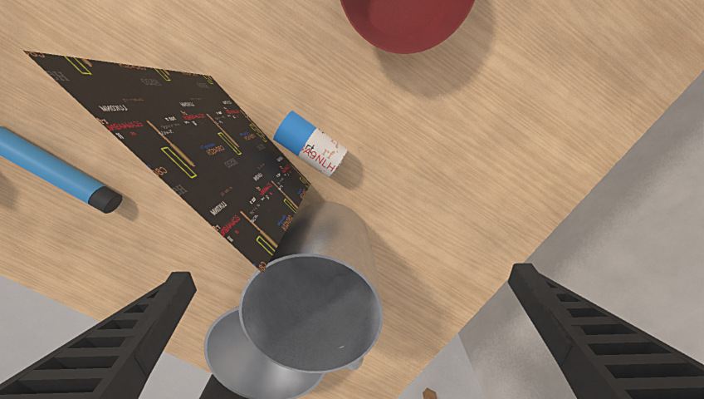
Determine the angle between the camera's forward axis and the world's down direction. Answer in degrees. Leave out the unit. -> 19
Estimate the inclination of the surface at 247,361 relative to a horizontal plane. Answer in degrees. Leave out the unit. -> 57
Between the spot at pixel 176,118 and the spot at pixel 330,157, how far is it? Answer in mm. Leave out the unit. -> 101
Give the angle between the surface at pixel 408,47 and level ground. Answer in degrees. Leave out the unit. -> 66
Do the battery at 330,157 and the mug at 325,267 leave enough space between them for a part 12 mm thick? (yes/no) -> Yes.
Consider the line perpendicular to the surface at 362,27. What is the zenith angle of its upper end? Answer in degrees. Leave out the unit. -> 65
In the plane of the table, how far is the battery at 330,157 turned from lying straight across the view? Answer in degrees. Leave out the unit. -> 35
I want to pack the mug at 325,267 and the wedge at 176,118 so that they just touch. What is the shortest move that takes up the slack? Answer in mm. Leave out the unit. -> 6
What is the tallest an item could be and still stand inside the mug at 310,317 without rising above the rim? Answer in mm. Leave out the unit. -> 96
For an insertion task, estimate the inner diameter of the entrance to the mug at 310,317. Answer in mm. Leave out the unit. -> 80
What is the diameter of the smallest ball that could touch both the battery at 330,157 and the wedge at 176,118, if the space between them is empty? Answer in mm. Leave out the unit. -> 6
